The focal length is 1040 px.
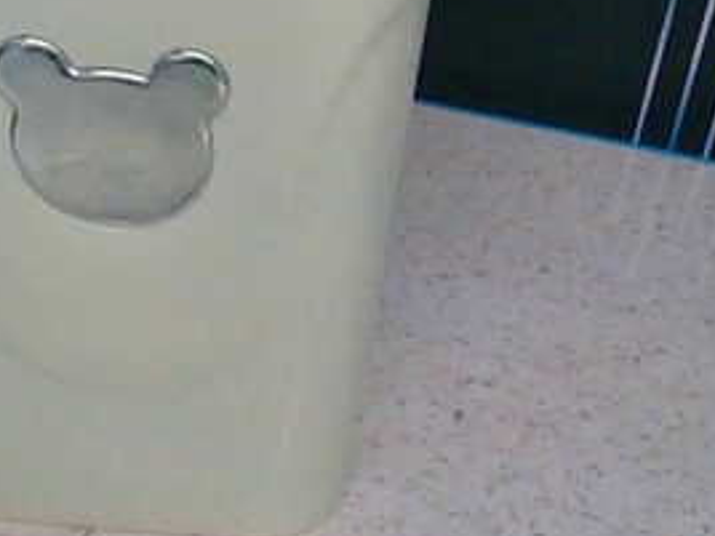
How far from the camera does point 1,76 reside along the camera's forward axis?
0.21m

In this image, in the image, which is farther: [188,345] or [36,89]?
[188,345]

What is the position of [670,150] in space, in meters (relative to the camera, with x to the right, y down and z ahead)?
(0.168, -0.063, 0.565)

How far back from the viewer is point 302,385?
25.5 centimetres

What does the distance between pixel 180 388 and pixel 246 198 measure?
2.16 inches

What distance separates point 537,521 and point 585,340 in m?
0.10

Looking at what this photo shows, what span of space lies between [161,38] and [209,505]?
0.418 feet

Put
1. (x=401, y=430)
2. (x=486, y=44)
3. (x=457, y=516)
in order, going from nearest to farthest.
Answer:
(x=457, y=516)
(x=401, y=430)
(x=486, y=44)

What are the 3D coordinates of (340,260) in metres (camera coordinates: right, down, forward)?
(-0.004, -0.002, 0.238)

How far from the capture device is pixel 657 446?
33.2cm

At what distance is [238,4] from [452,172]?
0.976ft

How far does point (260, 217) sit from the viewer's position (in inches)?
8.86

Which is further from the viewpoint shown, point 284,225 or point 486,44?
point 486,44

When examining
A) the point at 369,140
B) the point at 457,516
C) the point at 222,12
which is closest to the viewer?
the point at 222,12

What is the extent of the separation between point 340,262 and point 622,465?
13.5 centimetres

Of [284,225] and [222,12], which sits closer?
[222,12]

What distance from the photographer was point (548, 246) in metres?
0.44

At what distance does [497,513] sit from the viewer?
0.978 feet

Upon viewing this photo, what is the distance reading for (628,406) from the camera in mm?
348

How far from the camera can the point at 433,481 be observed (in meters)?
0.31

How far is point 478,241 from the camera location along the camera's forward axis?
435 mm

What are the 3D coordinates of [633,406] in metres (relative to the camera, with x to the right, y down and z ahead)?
(0.092, 0.046, 0.348)

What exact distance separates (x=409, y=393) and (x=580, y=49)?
0.28 m
